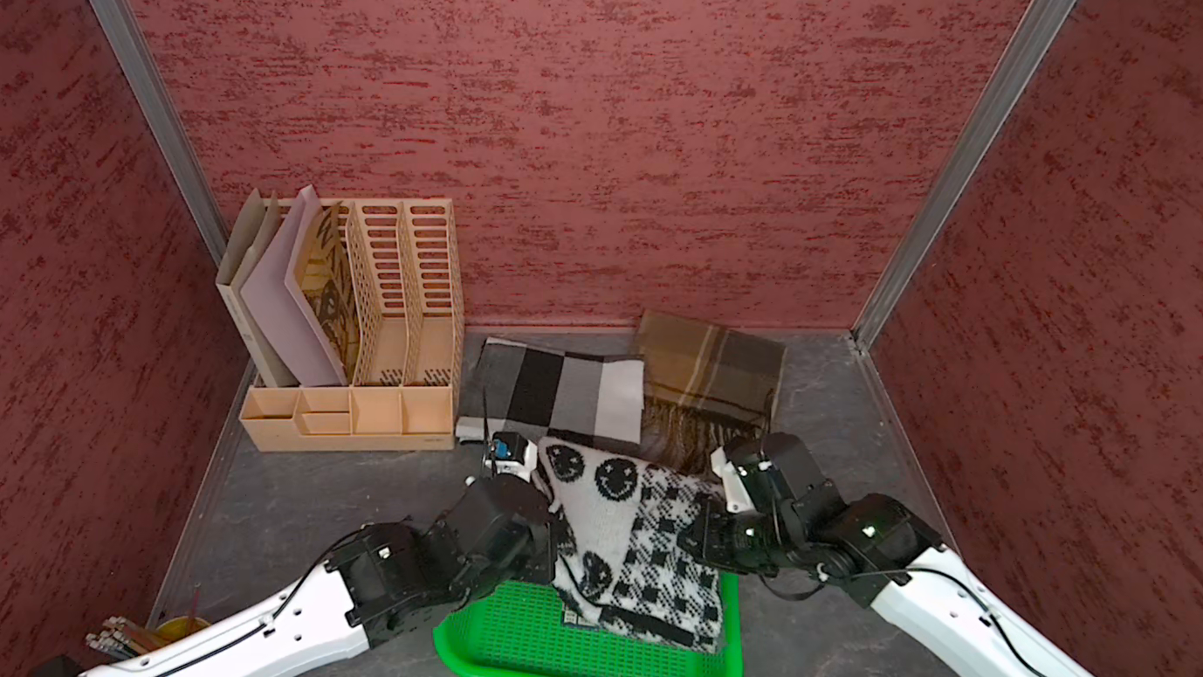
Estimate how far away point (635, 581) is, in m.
0.75
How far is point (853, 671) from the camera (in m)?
0.84
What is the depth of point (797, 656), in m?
0.86
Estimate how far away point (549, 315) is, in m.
1.25
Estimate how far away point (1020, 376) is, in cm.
88.4
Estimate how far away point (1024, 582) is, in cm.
87.2
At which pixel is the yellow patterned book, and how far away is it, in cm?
(324, 282), 101.2 cm
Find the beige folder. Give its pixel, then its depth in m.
(270, 371), 0.993 m
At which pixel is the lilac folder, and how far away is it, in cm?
(300, 349), 101.2 cm
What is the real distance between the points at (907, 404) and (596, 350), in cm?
57.6
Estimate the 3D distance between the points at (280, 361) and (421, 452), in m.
0.26
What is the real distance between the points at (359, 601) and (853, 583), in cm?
38.7
